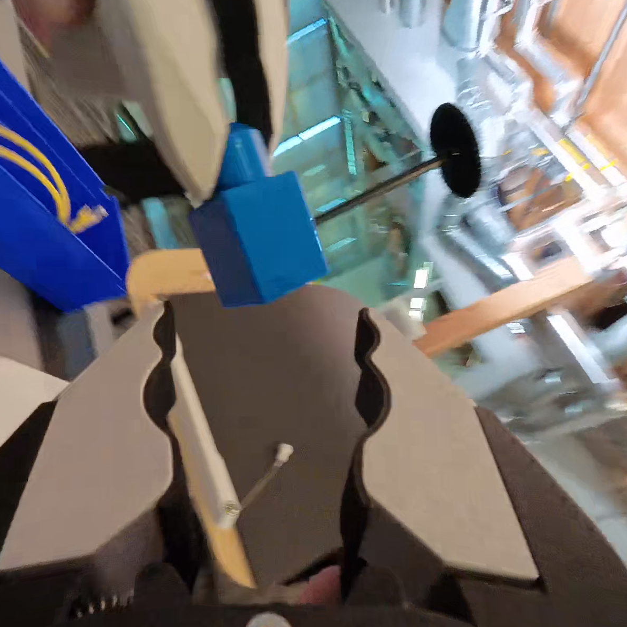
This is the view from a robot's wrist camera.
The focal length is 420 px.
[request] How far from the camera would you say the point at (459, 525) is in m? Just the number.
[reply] 0.07
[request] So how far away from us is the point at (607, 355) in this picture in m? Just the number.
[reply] 2.90
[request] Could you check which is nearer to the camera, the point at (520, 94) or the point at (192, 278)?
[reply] point at (192, 278)
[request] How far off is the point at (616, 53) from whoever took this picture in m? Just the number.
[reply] 3.08
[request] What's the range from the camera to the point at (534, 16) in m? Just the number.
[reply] 2.99
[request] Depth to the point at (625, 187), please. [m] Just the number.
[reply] 2.82
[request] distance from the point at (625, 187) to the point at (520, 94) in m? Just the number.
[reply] 0.86
